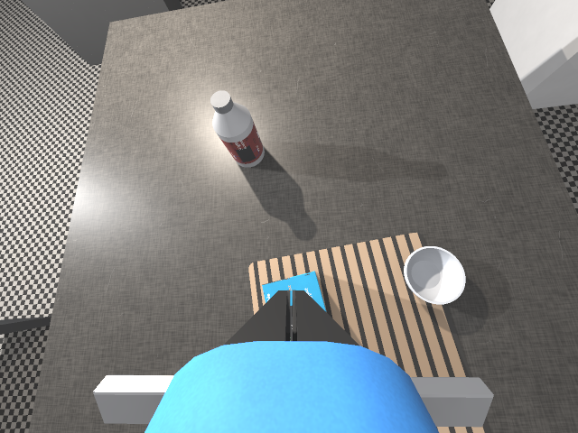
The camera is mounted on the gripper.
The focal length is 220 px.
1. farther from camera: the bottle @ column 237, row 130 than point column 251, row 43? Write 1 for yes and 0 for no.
0
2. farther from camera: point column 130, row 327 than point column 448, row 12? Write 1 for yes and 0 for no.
0
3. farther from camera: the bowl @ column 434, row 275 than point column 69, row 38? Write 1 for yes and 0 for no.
0
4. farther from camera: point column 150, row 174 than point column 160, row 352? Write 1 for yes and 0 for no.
1
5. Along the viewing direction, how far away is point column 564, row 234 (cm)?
36.0
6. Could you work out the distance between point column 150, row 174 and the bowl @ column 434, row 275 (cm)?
58.2
